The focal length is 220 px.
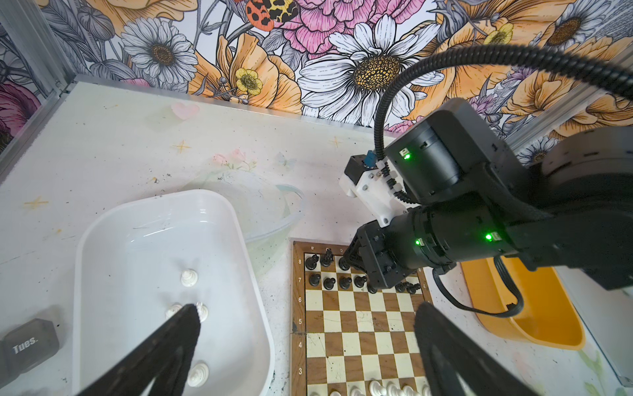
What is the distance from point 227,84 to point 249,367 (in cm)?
49.8

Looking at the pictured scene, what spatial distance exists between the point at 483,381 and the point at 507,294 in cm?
53.6

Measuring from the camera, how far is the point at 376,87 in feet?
1.78

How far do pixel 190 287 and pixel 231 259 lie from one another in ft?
0.20

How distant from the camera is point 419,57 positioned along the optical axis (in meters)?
0.49

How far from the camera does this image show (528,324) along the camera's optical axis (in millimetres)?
416

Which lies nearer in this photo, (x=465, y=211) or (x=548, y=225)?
(x=548, y=225)

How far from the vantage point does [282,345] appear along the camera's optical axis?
29.6 cm

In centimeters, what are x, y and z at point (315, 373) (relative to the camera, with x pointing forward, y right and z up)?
(27.7, 0.8, -21.2)

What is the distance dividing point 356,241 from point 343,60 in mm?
372

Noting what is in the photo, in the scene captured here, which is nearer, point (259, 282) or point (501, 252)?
point (501, 252)

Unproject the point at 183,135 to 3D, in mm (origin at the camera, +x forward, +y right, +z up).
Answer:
(428, -240, 98)

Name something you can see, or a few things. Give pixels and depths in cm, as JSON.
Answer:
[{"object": "white tray", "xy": [137, 240], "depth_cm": 30.5}]

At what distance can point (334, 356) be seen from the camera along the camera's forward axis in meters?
0.29

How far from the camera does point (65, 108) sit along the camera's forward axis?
15.33 inches

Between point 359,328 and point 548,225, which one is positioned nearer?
point 548,225

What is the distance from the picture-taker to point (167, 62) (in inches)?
18.06

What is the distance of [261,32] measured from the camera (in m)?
0.43
